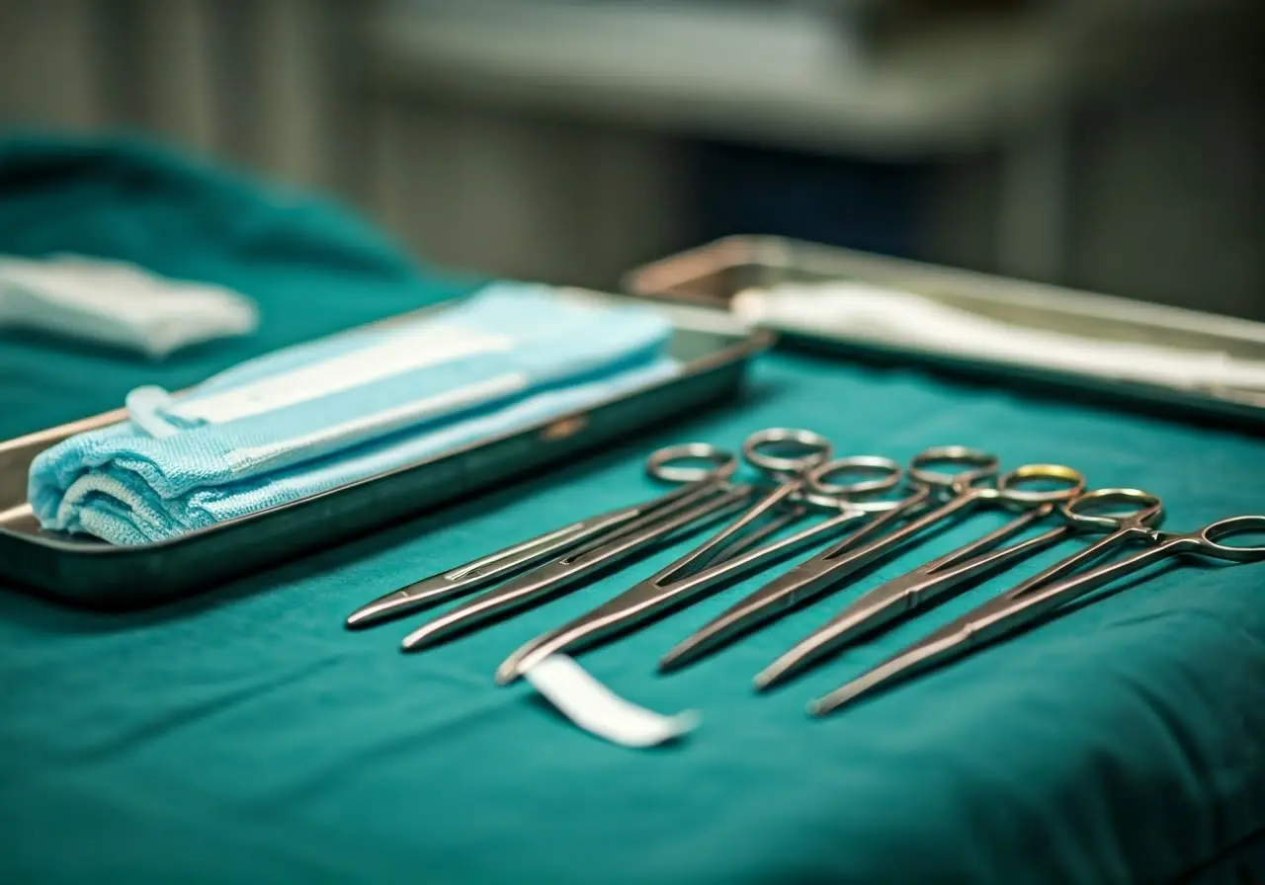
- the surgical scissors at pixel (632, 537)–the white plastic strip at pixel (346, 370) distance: 5in.
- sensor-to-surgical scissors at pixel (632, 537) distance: 30in.
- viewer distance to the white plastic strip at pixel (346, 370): 33in.
